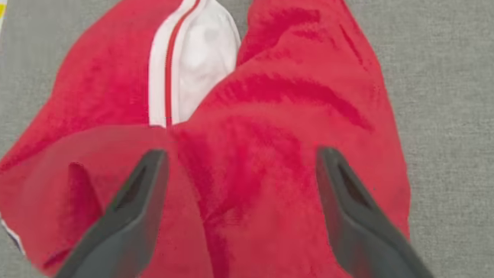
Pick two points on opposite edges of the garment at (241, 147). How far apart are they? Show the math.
Physical size ≈ 18.0 cm
Edges: (0, 214), (390, 106)
Apparent size = √((390 - 0)² + (214 - 106)²) = 405 px
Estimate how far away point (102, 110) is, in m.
0.189
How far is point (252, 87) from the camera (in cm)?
19.7
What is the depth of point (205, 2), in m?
0.227
